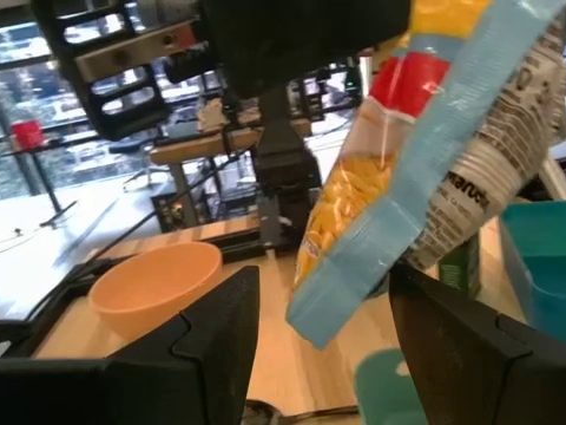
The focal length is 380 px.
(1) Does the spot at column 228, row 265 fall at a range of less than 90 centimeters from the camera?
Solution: yes
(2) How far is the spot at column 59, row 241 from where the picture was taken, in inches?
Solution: 142.3 inches
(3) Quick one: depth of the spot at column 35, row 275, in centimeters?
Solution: 298.5 centimeters
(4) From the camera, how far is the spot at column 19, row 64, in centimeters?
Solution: 414.2 centimeters
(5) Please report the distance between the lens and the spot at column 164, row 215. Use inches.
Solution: 98.6 inches
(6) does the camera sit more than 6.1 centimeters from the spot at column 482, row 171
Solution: yes
